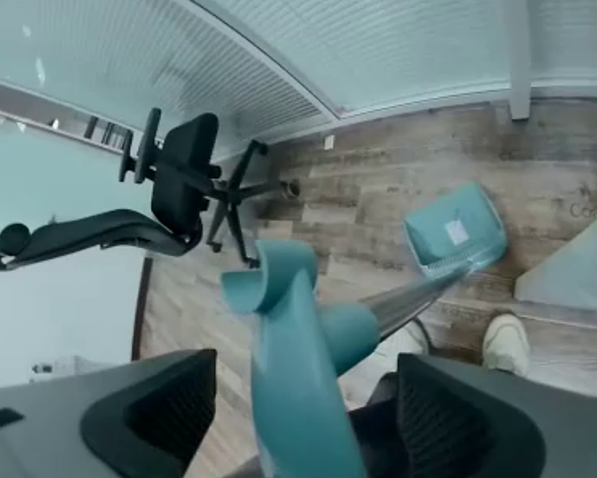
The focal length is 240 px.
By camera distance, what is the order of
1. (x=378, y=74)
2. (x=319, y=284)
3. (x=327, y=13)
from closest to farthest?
1. (x=327, y=13)
2. (x=378, y=74)
3. (x=319, y=284)

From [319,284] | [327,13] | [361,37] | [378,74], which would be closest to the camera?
[327,13]

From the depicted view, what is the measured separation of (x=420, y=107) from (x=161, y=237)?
1020 millimetres

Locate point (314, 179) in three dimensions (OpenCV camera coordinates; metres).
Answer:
(0.067, -0.251, 1.000)

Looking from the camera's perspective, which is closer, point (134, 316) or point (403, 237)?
point (403, 237)

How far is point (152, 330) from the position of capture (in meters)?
2.023

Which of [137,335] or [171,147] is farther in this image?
[137,335]

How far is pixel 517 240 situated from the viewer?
0.488m

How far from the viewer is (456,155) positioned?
62.8cm

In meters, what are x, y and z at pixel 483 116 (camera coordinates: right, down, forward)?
(0.559, -0.373, 0.579)

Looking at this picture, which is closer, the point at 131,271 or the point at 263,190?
the point at 263,190

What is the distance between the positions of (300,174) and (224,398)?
1.225m

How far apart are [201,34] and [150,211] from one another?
1.960 metres

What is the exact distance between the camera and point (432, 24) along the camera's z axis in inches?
16.95

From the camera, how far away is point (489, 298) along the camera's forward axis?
20.16 inches

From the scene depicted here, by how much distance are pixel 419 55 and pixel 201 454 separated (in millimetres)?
2271

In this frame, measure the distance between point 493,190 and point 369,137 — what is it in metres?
0.476

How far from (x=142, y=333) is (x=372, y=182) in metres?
2.646

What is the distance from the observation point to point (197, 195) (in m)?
0.836

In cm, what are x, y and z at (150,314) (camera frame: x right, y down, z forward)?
(-143.9, 73.2, 210.8)

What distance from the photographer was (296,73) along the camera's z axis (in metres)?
0.721

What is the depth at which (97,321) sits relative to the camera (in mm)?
1878

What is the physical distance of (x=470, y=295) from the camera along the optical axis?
547 millimetres
